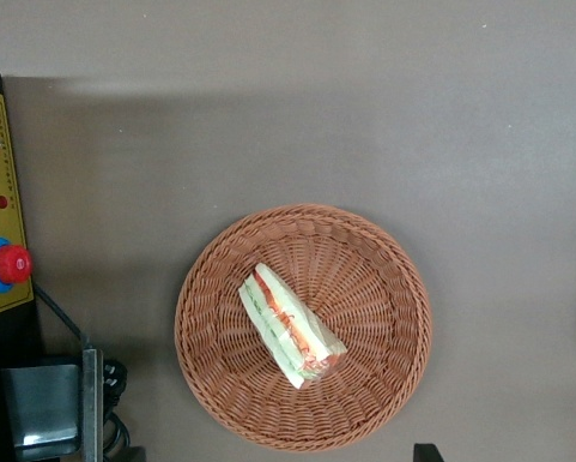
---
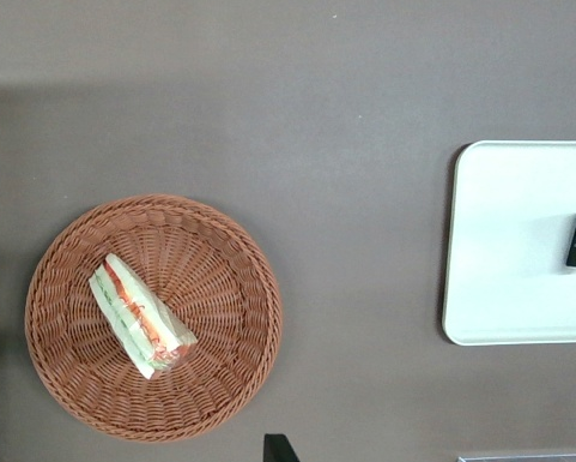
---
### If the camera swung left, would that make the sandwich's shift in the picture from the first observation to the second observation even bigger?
No.

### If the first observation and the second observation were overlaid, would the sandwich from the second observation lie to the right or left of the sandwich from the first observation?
Left.

